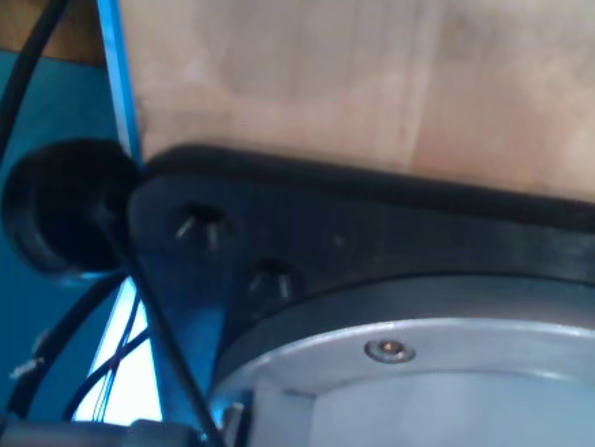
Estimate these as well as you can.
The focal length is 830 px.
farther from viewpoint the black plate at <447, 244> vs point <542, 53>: the black plate at <447, 244>
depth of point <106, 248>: 14 cm
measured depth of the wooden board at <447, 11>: 10 cm
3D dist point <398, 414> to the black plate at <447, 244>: 3 cm
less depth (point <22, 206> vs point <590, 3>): point <590, 3>
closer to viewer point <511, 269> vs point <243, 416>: point <511, 269>
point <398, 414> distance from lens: 14 cm
